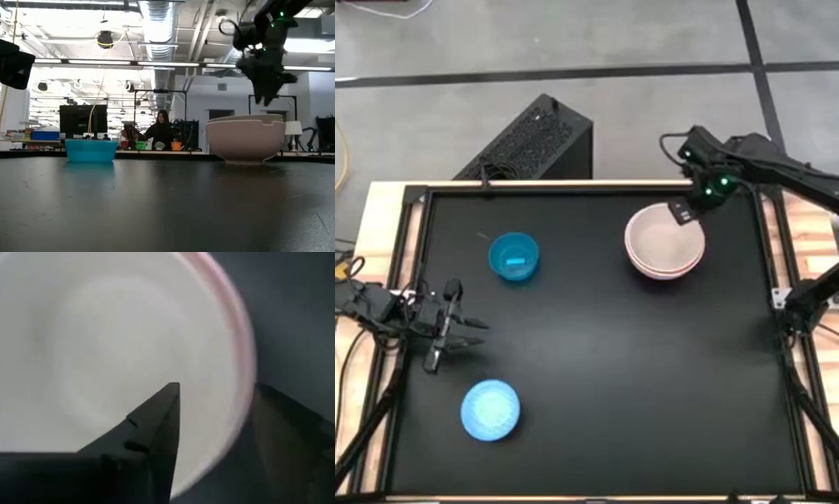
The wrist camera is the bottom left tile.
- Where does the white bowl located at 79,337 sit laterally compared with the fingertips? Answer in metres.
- Left: 0.087 metres
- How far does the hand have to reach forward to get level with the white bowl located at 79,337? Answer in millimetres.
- Roughly 100 millimetres
